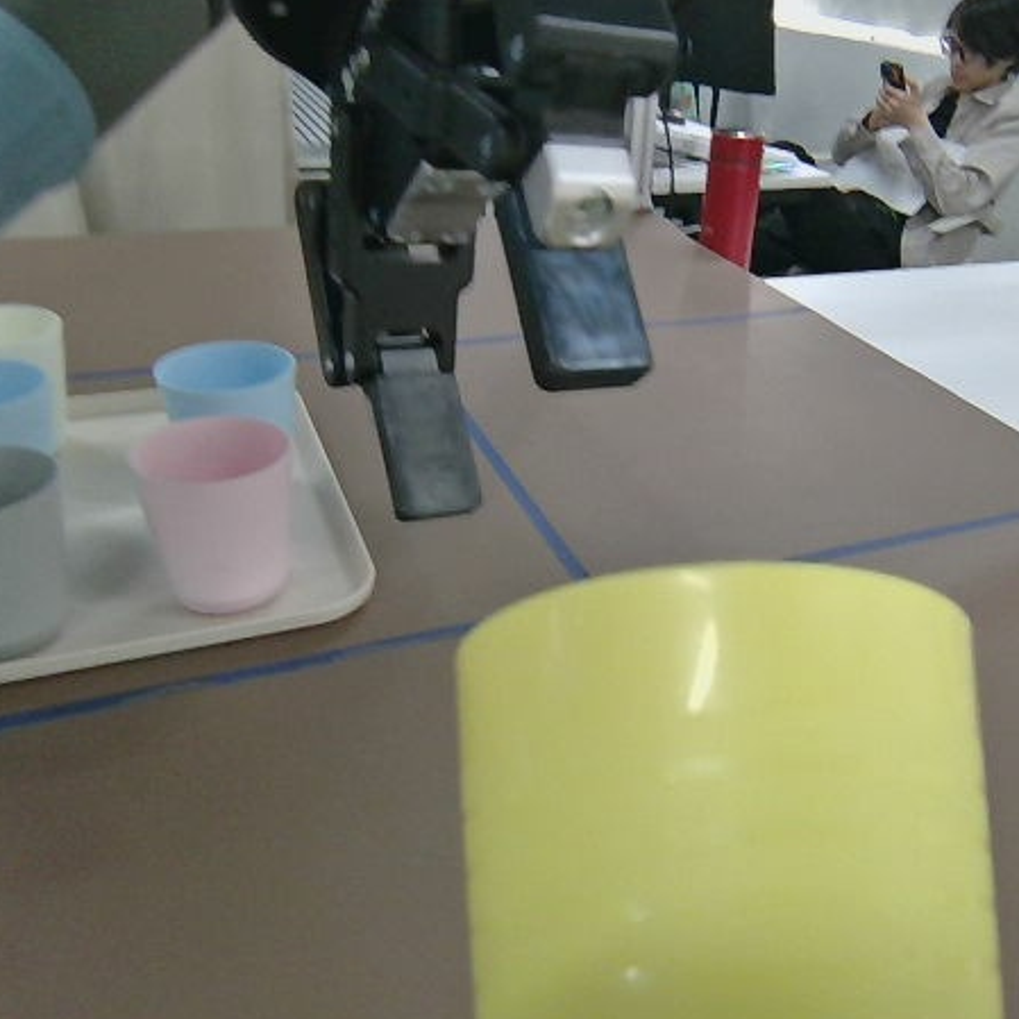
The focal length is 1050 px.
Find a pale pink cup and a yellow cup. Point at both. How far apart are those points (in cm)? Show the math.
Pale pink cup: at (221, 486), depth ≈ 49.0 cm
Yellow cup: at (725, 777), depth ≈ 10.1 cm
Offset across the image ≈ 20.8 cm
Depth offset = 49.0 − 10.1 = 38.9 cm
Total distance = √(offset across the image² + depth offset²) = √(20.8² + 38.9²) = 44.1 cm
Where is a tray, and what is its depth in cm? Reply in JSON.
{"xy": [125, 618], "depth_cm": 52.7}
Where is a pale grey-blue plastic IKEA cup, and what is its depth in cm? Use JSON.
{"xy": [216, 375], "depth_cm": 62.1}
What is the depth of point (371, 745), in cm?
46.5
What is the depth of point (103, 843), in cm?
40.8
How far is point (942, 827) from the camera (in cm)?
11.0
